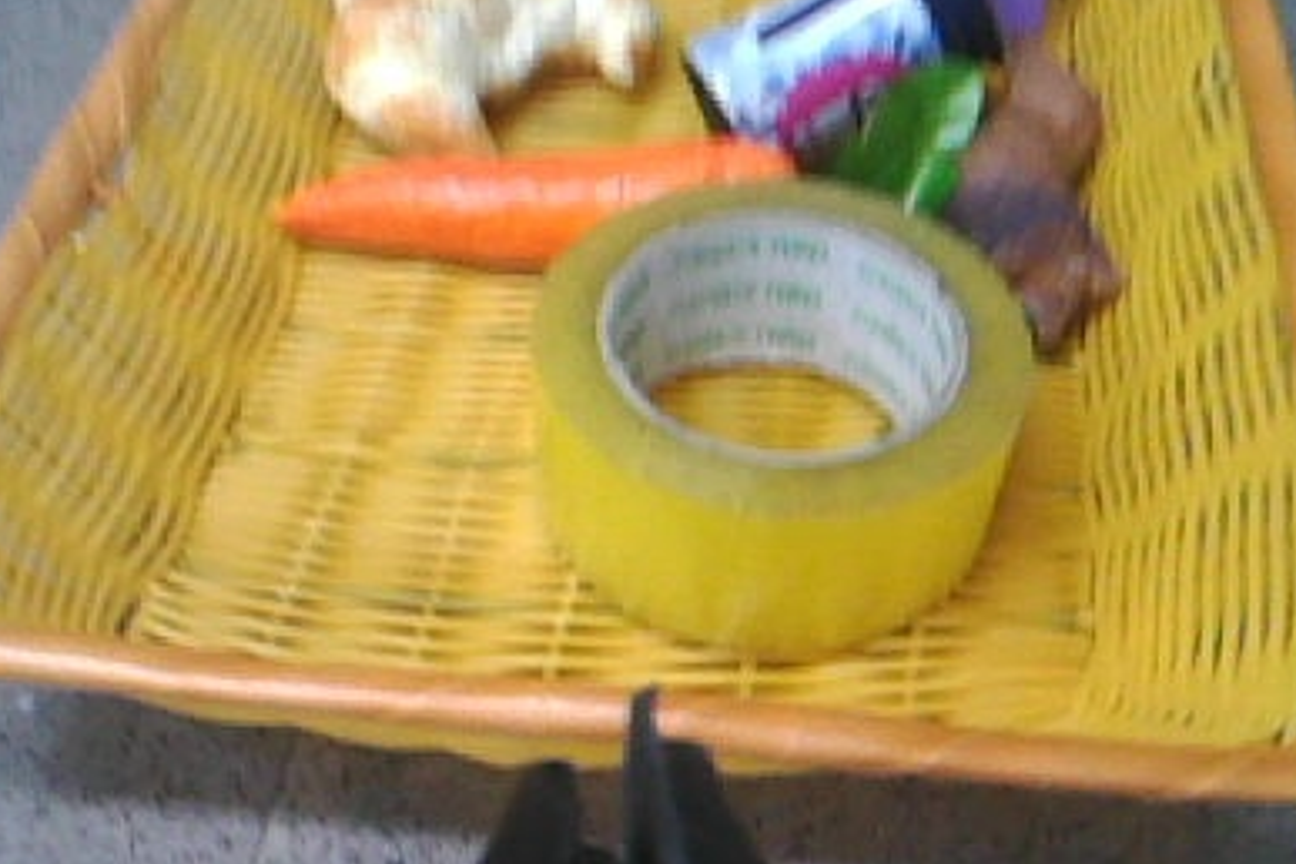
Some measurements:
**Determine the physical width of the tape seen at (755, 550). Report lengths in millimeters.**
Around 100 millimeters, I'd say.

